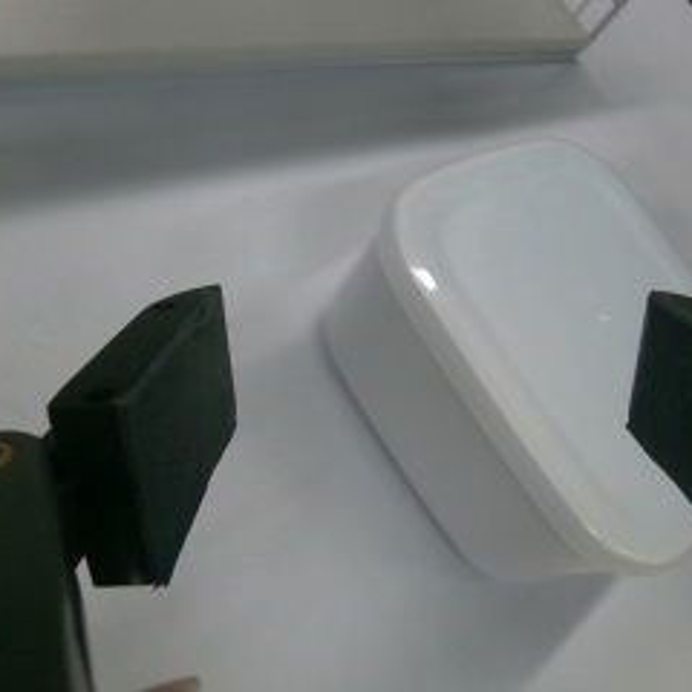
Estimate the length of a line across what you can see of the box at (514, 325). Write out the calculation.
True size ≈ 11.6 cm
Edges: (419, 182), (672, 561)
Size in pixels = √((672 - 419)² + (561 - 182)²) = 456 px
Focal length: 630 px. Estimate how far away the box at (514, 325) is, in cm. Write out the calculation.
Depth = focal length × true size / size in pixels = 630 × 11.6 / 456 = 16.0 cm
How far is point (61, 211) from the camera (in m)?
0.19
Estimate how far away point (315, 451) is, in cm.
19.2
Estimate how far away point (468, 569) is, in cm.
19.8
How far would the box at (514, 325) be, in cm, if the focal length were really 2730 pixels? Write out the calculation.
Depth = focal length × true size / size in pixels = 2730 × 11.6 / 456 = 69.4 cm
